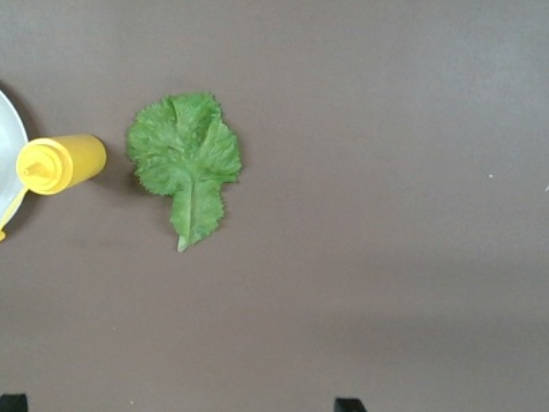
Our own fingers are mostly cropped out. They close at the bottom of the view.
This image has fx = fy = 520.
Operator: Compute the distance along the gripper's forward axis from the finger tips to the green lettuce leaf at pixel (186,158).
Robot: The axial distance from the jaws to the green lettuce leaf at pixel (186,158) is 40.1 cm.
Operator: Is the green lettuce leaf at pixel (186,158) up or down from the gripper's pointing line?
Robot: To aim directly at the green lettuce leaf at pixel (186,158), the end effector must shift, in its own frame, up.
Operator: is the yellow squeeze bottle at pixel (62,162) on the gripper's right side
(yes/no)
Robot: No.
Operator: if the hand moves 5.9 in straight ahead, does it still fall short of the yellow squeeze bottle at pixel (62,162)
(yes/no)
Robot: Yes.
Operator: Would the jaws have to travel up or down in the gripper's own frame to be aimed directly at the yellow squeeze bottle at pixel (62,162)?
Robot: In the tool frame, the vertical direction toward the yellow squeeze bottle at pixel (62,162) is up.
